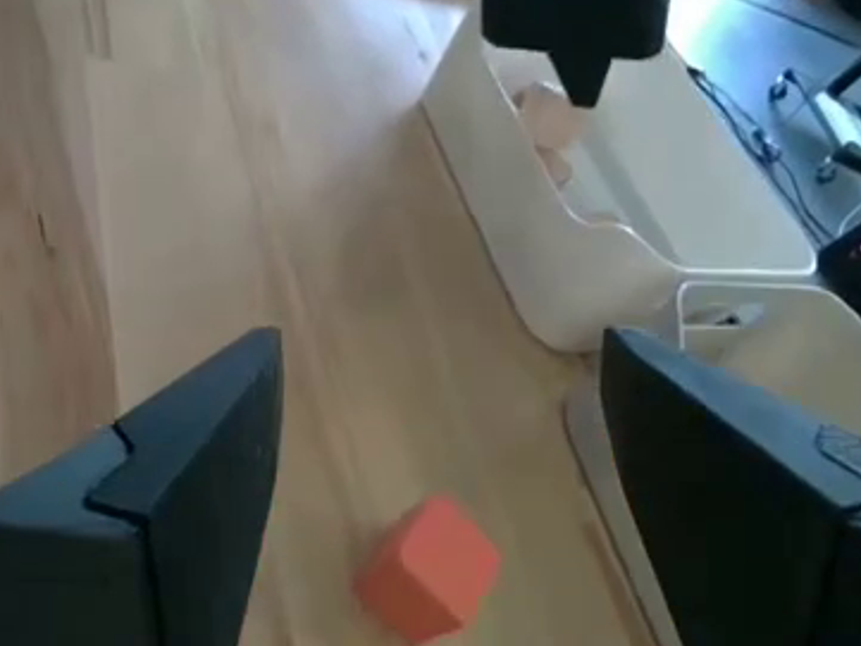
Input: What vertical jog, in the end effector's frame, puts the fingertips in line with the red cube at <432, 563>? Round it.
Output: 12 cm down.
Input: If the end effector travels 21 cm straight along where it's pointed, does it stop short of the red cube at <432, 563>? Yes or no?
Output: No.
